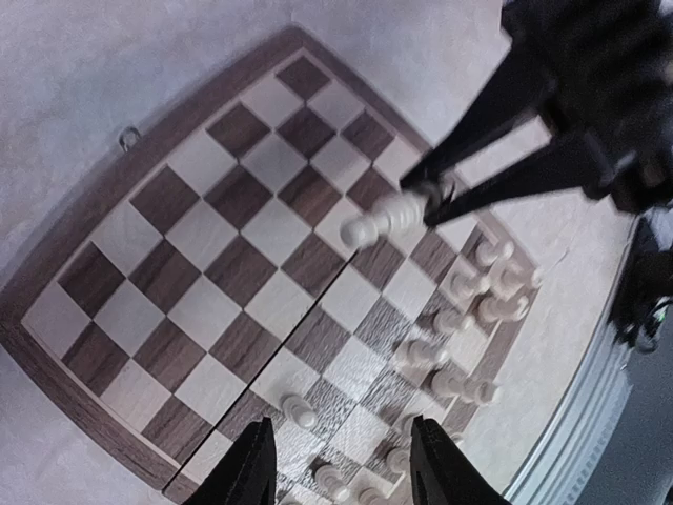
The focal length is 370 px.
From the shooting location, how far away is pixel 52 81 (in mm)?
193

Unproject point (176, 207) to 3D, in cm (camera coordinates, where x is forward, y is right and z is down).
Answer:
(19.3, -9.0, -2.5)

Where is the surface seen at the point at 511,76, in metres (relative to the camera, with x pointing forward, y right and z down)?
(0.111, 0.061, -0.062)

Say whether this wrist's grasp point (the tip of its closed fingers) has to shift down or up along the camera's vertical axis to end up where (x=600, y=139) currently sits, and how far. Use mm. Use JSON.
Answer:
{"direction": "up", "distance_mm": 89}

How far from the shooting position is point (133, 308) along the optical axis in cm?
17.6

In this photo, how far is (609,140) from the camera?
0.098 meters

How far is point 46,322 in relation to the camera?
0.514 feet

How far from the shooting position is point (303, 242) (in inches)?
8.44

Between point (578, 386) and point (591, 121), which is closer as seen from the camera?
point (591, 121)

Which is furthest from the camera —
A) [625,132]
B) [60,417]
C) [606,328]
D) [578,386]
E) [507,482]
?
[606,328]

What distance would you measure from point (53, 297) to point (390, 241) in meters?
0.205

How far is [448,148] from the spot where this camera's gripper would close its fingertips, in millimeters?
108

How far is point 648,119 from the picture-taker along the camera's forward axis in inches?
3.49

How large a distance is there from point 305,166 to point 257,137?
0.035 meters

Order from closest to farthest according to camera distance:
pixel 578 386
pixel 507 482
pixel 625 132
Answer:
1. pixel 625 132
2. pixel 507 482
3. pixel 578 386

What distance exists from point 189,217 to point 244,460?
0.151 m

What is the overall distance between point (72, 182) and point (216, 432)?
0.582 ft

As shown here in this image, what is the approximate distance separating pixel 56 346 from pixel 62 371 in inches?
0.56

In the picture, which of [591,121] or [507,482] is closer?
[591,121]

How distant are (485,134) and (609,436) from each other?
436mm

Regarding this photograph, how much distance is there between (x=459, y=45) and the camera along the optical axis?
33.1 cm

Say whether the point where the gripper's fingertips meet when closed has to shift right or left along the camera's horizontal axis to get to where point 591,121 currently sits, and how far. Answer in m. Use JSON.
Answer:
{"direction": "right", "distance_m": 0.084}

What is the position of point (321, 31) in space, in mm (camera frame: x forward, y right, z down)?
(274, -14, -186)

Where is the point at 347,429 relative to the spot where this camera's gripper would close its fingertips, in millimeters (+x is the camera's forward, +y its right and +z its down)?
(111, 5, 55)

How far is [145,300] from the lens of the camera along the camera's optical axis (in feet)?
0.588

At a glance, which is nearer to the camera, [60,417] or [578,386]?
[60,417]

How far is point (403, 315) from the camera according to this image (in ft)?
0.754
